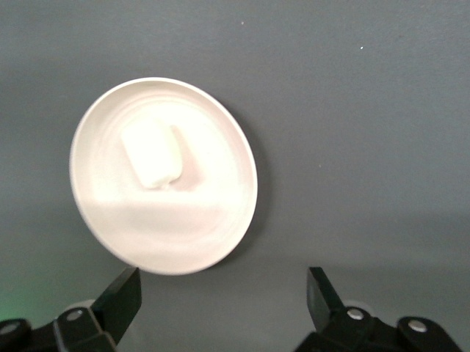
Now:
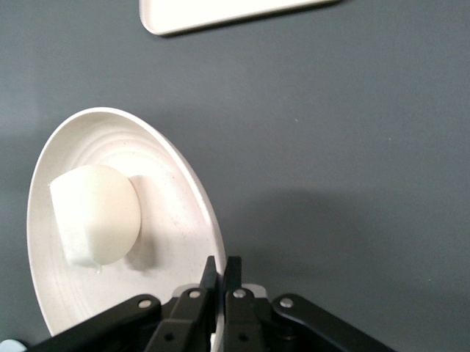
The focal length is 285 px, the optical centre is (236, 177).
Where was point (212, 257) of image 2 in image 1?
moved
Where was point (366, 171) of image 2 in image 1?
[332, 92]
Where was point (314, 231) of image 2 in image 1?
[266, 171]
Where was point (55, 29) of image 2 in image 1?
out of view
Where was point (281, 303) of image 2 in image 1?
on the gripper
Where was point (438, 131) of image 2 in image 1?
[422, 36]
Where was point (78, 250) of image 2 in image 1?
moved
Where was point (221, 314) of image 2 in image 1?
moved
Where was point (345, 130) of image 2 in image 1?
[307, 35]
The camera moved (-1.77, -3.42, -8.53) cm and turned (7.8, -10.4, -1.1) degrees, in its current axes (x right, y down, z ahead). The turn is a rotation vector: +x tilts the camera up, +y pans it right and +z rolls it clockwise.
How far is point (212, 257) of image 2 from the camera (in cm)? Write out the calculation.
Match in image 1: it moved, so can't triangulate
Depth ≈ 16.1 cm
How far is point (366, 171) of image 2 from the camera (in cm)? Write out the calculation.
Match in image 1: (332, 92)
Lens distortion: small
With the camera's turn undone = (332, 92) rotated by (-7.8, 10.4, 1.1) degrees = (391, 130)
Disparity in y = 130 − 171 = -41 px
Pixels from centre = 130 − 177 = -47 px
Depth = (focal length × move down − pixels from centre × move ahead) ÷ disparity = (285 × (-3.42) − (-47) × (-8.53)) ÷ (-41) = (-974.7 − 400.91) ÷ (-41) = -1375.61 ÷ (-41) = 33.6 cm
